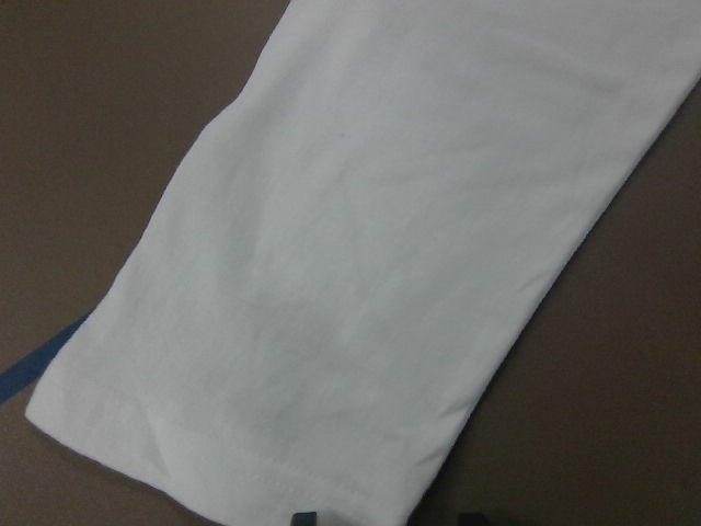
From where the picture was taken, the spot at [345, 169] is about 0.19 metres away.
From the spot at [320, 424] to the spot at [629, 34] it is 0.20 metres.
From the lens, the spot at [305, 138] is about 0.20 metres away.
Along the camera's viewing axis, the spot at [341, 27] is 0.22 metres out.
The spot at [472, 109] is at a depth of 0.20 metres.
The spot at [320, 424] sits 0.16 metres from the camera.
